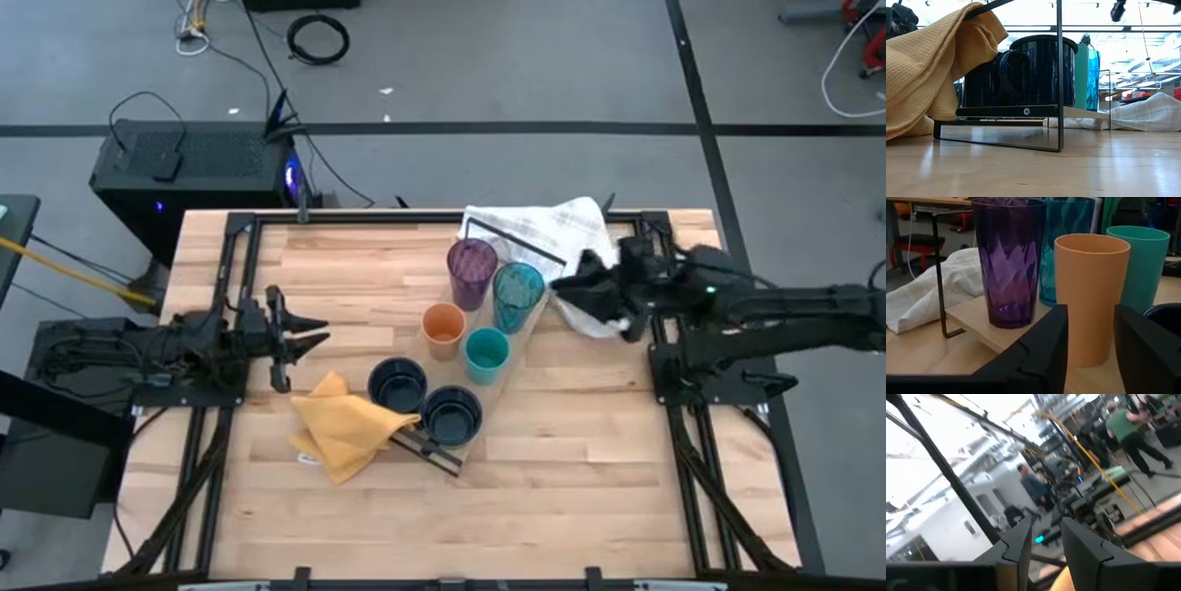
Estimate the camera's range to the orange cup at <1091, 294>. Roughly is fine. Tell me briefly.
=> Its depth is about 28 centimetres.
